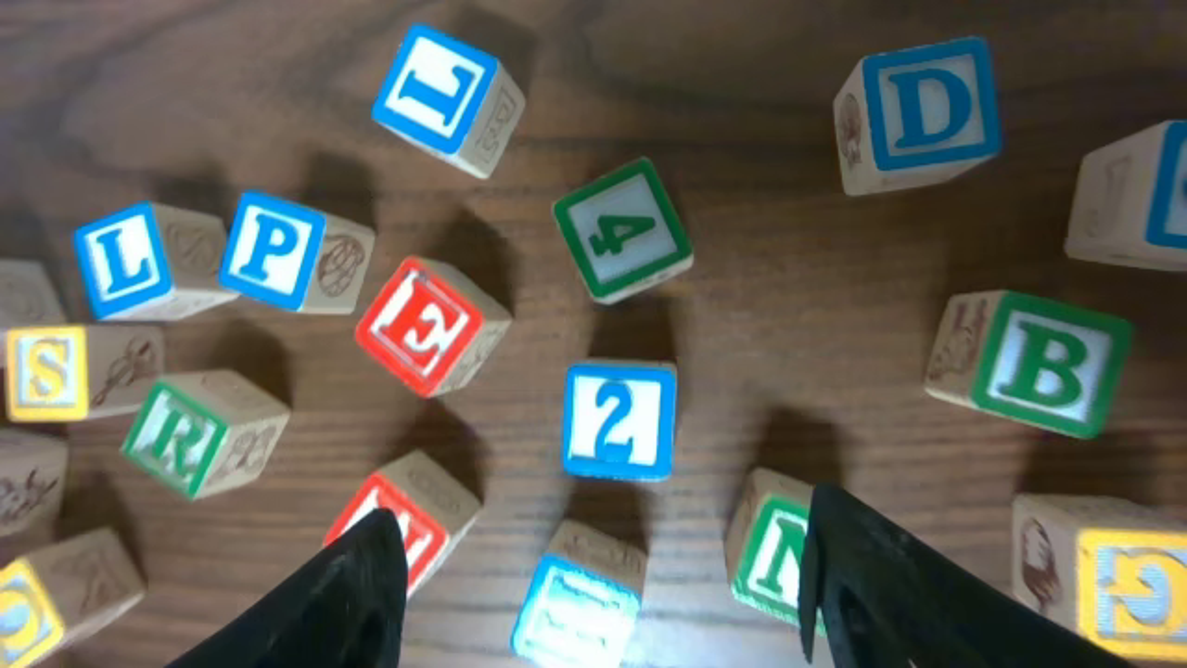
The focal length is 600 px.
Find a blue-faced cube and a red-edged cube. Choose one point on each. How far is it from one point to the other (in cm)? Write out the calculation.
Blue-faced cube: pixel (620, 392), depth ≈ 16.2 cm
Red-edged cube: pixel (434, 323), depth ≈ 17.1 cm
Gap across the image ≈ 5.5 cm
Depth gap = 17.1 - 16.2 = 0.9 cm
Distance = √(gap across the image² + depth gap²) = √(5.5² + 0.9²) = 5.6 cm
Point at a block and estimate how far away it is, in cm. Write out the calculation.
Position in the image: (451, 95)
Opposite edges: (392, 70), (512, 130)
Size in pixels = √((512 - 392)² + (130 - 70)²) = 134 px
Real size ≈ 3.9 cm
Depth = focal length · real size / size in pixels = 600 · 3.9 / 134 = 17.5 cm
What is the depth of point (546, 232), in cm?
19.6
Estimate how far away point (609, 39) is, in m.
0.19
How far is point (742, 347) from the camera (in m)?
0.19
